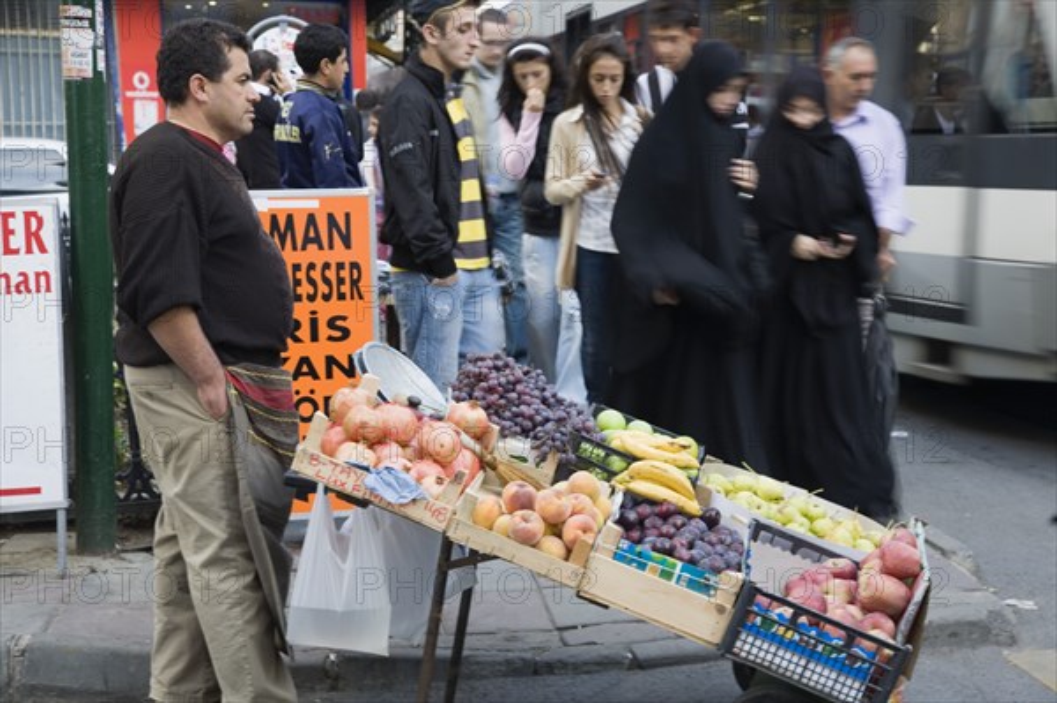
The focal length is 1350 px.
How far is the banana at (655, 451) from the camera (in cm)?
433.2
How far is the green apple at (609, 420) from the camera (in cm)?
463.7
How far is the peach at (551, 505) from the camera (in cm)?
382.8
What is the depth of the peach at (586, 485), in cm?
404.7
